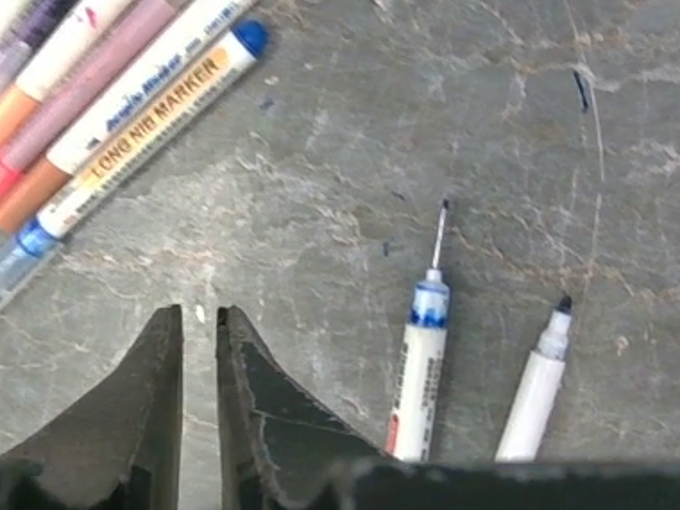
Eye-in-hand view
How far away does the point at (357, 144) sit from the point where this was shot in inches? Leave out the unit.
9.0

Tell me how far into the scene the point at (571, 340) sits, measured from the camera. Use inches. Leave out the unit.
8.7

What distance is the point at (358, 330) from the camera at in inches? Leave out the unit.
9.1

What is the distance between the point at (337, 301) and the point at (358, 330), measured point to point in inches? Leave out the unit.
0.4

